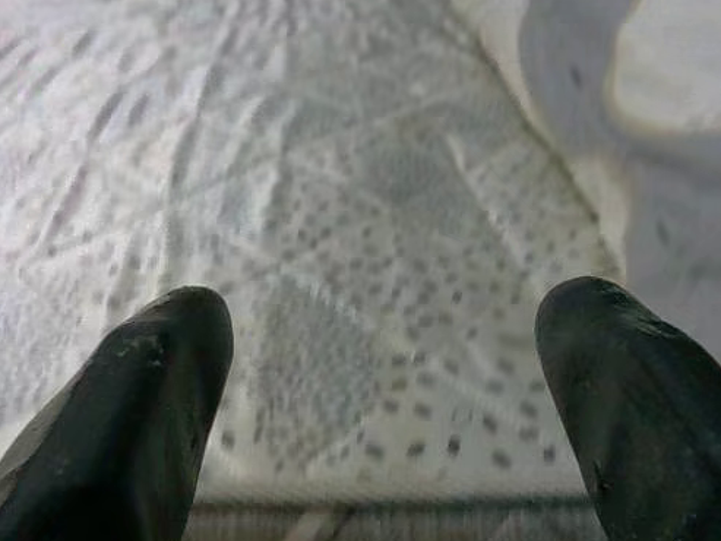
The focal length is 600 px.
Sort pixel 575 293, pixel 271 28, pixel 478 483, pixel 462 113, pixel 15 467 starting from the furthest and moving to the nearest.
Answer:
pixel 271 28
pixel 462 113
pixel 478 483
pixel 575 293
pixel 15 467

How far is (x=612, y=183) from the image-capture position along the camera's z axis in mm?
358

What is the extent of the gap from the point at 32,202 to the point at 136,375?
0.365 metres

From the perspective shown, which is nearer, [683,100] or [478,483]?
[478,483]

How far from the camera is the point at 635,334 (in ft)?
0.256

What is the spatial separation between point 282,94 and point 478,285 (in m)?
0.284

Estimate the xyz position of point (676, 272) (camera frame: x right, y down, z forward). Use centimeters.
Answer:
(15.0, 0.1, 28.6)

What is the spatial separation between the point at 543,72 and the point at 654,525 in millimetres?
431

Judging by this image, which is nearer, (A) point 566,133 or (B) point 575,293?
(B) point 575,293

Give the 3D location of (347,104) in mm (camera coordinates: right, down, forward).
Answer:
(-12, -143, 518)

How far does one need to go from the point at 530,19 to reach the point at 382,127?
0.460ft

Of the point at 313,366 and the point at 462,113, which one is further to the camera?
the point at 462,113

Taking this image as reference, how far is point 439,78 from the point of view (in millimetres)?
578

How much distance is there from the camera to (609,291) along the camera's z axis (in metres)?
0.095

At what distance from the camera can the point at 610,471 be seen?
0.078 meters

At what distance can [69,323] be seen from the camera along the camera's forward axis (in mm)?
297

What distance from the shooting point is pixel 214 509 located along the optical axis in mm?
228

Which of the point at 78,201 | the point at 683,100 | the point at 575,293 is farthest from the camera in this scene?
the point at 78,201

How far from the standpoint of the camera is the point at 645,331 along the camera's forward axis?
0.078 meters

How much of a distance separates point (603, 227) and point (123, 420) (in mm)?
359

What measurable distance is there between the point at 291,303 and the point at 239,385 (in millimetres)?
60

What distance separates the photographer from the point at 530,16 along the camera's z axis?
468mm

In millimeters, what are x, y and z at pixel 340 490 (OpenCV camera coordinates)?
(-8, 87, 235)
